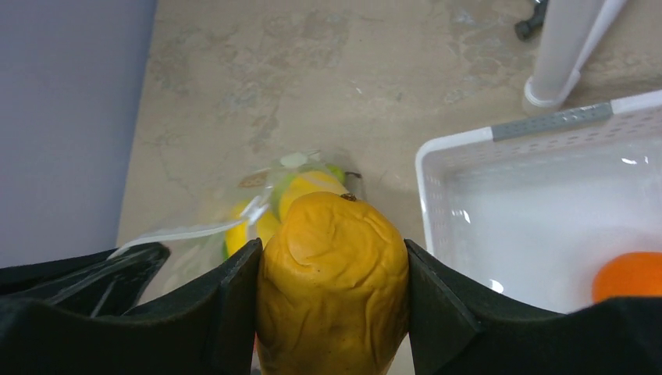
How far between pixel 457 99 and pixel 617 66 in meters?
0.140

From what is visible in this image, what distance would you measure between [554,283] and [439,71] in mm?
245

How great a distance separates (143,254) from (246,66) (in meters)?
0.366

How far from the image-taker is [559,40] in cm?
20.3

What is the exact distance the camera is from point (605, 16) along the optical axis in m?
0.292

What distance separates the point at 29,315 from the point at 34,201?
2.055 ft

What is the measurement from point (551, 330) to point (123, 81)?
71.7 cm

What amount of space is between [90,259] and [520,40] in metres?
0.414

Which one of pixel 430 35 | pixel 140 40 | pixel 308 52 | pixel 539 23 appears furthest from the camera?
pixel 140 40

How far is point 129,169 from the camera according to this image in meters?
0.598

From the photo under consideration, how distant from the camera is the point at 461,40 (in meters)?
0.370

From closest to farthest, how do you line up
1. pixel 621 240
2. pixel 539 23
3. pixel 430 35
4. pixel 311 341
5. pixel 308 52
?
pixel 311 341 → pixel 621 240 → pixel 539 23 → pixel 430 35 → pixel 308 52

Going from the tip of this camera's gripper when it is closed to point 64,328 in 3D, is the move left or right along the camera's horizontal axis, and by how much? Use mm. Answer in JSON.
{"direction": "left", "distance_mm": 33}

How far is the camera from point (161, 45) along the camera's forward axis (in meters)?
0.588

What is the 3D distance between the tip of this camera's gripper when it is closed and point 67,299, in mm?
150

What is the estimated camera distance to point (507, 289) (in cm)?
33.0

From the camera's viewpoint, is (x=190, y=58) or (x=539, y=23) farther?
(x=190, y=58)

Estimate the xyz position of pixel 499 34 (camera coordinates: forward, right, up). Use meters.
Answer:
(0.354, 0.171, 0.166)

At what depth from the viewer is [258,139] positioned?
47.9 cm

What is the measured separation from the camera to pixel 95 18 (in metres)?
0.545

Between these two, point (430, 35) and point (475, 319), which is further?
point (430, 35)

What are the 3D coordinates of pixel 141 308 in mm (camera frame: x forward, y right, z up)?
(75, -44, -26)

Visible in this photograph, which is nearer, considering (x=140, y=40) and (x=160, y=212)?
(x=160, y=212)

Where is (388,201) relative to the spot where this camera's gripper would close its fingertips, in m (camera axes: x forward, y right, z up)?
(0.243, 0.061, 0.016)

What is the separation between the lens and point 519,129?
264mm

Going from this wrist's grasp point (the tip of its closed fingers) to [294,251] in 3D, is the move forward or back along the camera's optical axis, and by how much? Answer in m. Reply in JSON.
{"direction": "back", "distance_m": 0.032}

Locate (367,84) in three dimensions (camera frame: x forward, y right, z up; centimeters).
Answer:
(41.4, 3.7, 13.1)
